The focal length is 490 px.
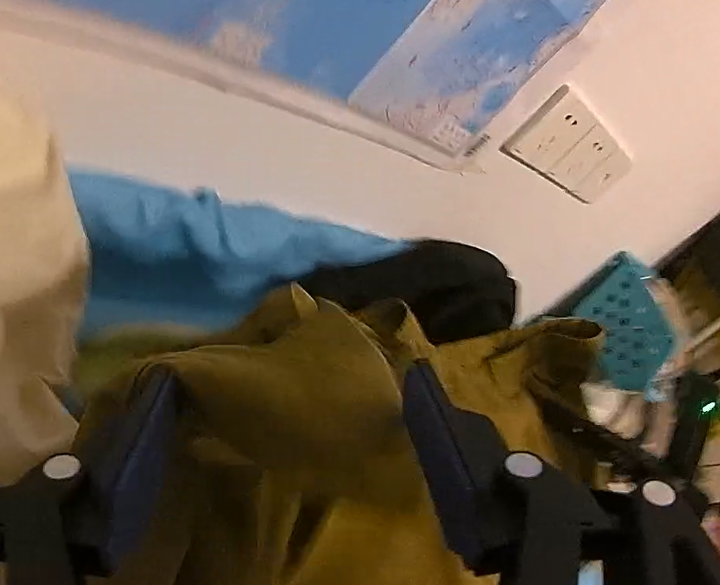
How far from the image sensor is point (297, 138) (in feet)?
1.089

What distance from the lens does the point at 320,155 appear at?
355 mm

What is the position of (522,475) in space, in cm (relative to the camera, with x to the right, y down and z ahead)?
(2.9, 3.2, 7.8)

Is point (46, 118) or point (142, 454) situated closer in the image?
point (142, 454)

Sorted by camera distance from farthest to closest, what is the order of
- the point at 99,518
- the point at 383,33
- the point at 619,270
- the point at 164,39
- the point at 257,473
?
the point at 619,270
the point at 383,33
the point at 164,39
the point at 257,473
the point at 99,518

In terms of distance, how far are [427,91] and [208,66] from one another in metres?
0.163

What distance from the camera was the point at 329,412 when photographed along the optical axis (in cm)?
13.0

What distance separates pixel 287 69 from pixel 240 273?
0.167 meters

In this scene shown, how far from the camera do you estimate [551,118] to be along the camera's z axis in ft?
1.354

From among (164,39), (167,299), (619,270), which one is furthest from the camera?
(619,270)

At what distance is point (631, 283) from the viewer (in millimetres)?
863

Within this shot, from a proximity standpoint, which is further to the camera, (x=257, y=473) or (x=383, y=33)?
(x=383, y=33)

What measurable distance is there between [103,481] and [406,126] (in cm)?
34.1

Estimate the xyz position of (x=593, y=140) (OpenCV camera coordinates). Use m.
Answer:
(0.263, -0.159, 0.475)

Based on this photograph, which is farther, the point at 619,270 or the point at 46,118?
the point at 619,270

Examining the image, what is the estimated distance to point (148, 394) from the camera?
0.097m

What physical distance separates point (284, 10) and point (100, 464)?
0.250 m

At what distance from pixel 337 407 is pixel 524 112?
361 mm

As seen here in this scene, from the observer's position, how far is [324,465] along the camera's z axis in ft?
0.438

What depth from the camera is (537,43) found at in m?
0.328

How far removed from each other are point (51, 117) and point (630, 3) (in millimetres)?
448

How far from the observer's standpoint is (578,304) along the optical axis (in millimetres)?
954

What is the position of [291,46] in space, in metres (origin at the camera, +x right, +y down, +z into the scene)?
(-0.038, -0.146, 0.261)
